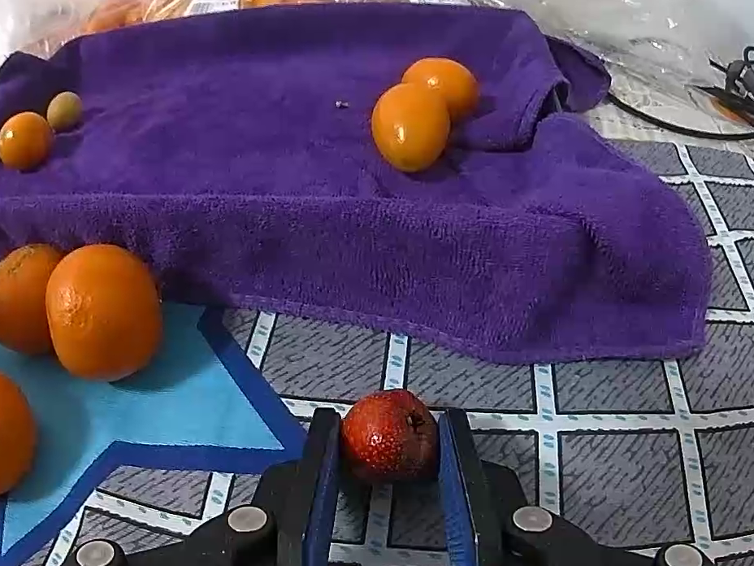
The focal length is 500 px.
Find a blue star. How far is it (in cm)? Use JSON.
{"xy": [201, 409], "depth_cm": 13.5}
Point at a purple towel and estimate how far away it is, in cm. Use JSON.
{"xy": [214, 155], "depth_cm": 21.2}
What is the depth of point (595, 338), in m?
0.137
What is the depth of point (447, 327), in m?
0.142
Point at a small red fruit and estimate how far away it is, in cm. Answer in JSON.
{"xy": [390, 434], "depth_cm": 10.7}
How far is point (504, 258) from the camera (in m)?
0.129
